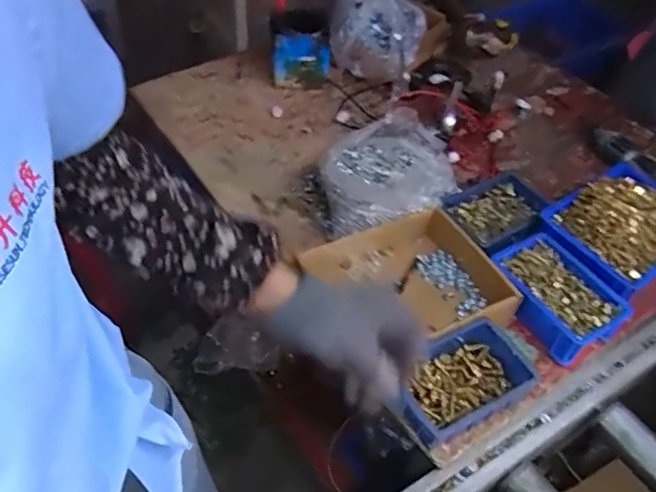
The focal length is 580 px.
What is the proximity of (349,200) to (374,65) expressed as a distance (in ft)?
1.189

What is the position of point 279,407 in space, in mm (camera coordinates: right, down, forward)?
(-99, 328, 1181)

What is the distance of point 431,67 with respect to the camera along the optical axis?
1.057 m

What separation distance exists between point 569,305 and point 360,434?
52.8 cm

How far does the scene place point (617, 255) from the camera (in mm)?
724

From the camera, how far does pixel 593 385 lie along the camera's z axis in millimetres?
714

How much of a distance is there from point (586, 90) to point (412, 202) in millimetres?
566

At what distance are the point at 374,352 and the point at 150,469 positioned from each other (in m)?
0.196

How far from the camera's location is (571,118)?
1.028 m

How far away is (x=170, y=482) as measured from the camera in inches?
18.96

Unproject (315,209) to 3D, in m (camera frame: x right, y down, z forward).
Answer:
(-0.018, -0.052, 0.824)

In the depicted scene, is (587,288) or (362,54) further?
(362,54)

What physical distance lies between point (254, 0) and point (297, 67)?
3.919 ft

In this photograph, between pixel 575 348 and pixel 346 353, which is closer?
pixel 346 353

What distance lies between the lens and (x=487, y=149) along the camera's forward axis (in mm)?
950

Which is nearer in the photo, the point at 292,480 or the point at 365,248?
the point at 365,248

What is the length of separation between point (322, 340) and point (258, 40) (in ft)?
6.077

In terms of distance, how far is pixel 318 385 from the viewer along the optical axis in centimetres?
115.1

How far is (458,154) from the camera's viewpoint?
925 mm

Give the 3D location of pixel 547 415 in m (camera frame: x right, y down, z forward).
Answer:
(0.253, 0.196, 0.675)

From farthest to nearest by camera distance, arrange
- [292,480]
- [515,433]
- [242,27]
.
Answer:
[242,27] → [292,480] → [515,433]

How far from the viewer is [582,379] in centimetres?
70.6

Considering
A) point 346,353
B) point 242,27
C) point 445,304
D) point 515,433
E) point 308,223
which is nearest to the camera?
point 346,353
